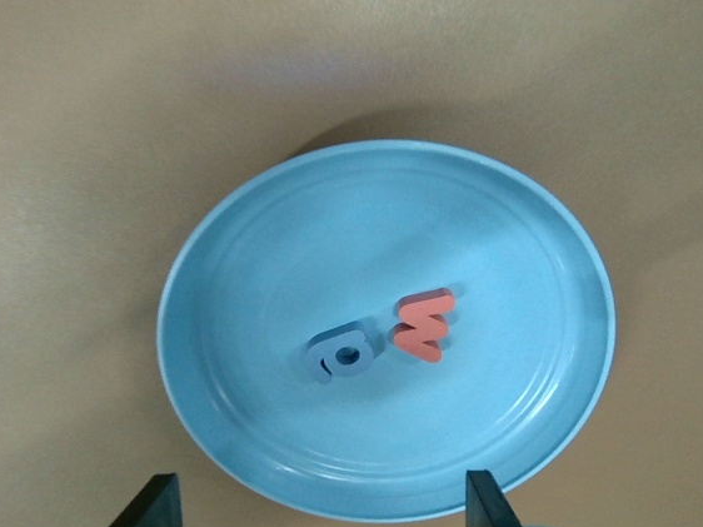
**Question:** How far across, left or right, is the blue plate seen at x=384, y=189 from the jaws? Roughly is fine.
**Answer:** That's 0.02 metres right.

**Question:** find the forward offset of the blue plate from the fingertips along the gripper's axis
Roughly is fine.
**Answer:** 0.04 metres along the approach axis.

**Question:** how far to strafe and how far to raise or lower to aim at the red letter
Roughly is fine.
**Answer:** Shift it 0.04 metres right and 0.04 metres up.

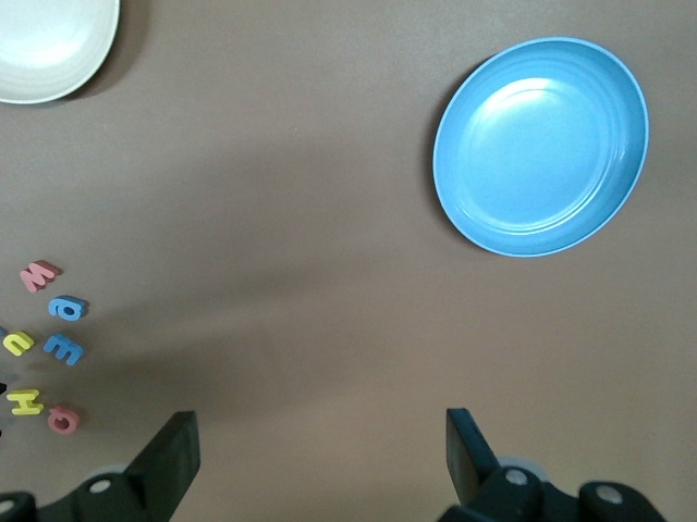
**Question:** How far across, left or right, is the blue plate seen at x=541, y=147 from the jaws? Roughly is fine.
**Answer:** That's 0.20 metres right.

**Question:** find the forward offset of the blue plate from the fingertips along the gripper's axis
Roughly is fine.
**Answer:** 0.25 metres along the approach axis.

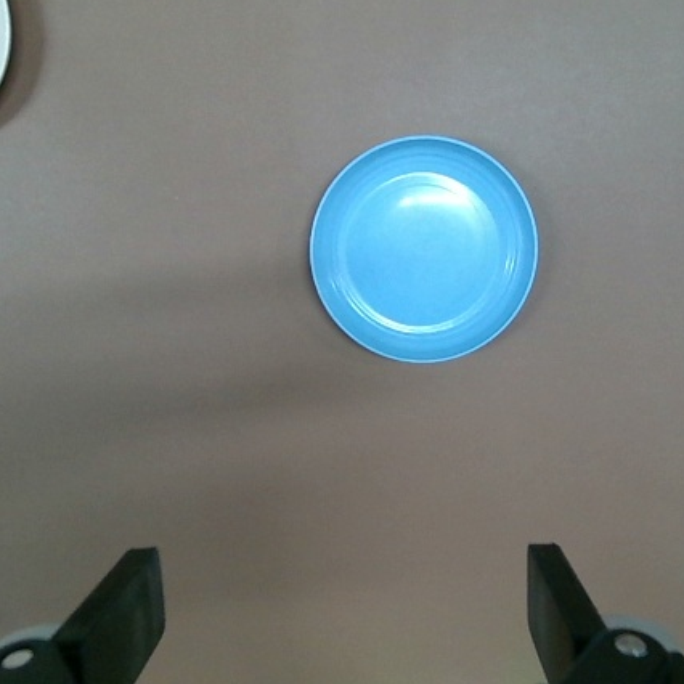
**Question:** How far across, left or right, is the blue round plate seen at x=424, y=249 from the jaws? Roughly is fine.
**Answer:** That's 0.05 metres right.

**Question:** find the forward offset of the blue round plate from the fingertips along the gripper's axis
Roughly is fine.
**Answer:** 0.41 metres along the approach axis.

